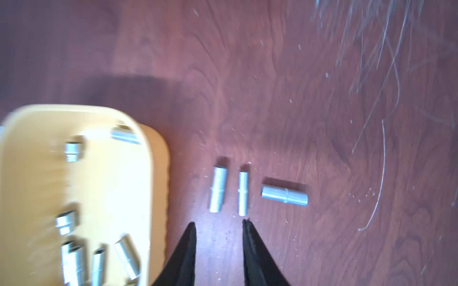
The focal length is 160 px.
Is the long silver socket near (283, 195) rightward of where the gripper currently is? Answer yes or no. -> Yes
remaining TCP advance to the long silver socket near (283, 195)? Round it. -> Roughly 0.07 metres ahead of the tips.
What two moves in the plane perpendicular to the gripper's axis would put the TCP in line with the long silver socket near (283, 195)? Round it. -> The gripper should go 0.06 metres to the right and 0.04 metres down.
